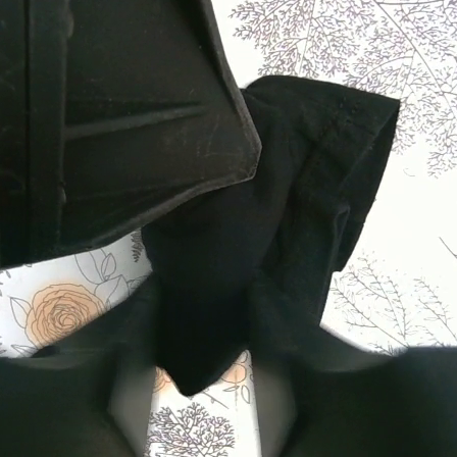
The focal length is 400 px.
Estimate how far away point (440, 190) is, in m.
0.165
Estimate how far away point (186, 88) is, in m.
0.091
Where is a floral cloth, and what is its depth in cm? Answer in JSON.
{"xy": [440, 270], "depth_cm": 17.4}
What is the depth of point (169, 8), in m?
0.079
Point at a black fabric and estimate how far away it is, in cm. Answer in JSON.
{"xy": [288, 224], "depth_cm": 14.9}
